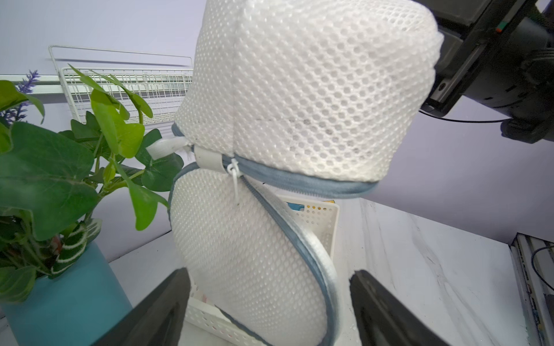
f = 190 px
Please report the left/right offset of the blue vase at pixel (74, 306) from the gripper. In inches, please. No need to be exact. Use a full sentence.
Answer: To line the gripper up with the blue vase at pixel (74, 306), it needs to move 8 inches to the left.
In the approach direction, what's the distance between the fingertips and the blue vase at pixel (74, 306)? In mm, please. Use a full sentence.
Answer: Along the tool axis, the blue vase at pixel (74, 306) sits beyond the tool tip by 54 millimetres.
